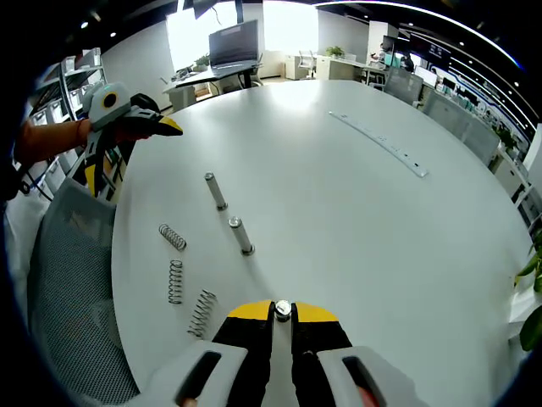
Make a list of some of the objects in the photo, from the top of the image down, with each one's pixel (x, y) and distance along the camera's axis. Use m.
white cabinet: [292, 70], 3.158 m
white plastic strip: [413, 164], 0.295 m
metal spring: [179, 242], 0.206 m
metal spring: [175, 283], 0.179 m
metal spring: [201, 313], 0.158 m

